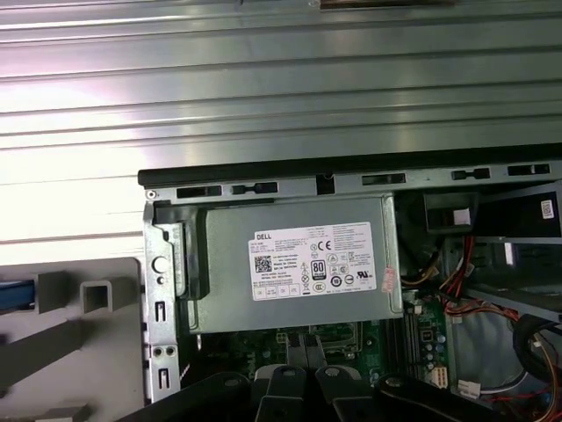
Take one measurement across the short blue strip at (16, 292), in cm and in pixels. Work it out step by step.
Physical span ~ 2.6 cm
Opposite edges: (16, 282), (18, 310)
Span in pixels = sqrt((18 - 16)**2 + (310 - 282)**2) = 28 px
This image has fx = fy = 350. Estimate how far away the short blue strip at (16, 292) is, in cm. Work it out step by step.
Depth = focal length * physical span / span in pixels = 350 * 2.6 / 28 = 32.5 cm
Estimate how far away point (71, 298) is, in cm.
36.0
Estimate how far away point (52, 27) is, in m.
0.384
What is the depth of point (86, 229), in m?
0.371
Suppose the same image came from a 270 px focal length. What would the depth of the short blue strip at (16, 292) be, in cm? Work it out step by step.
Depth = focal length * physical span / span in pixels = 270 * 2.6 / 28 = 25.1 cm
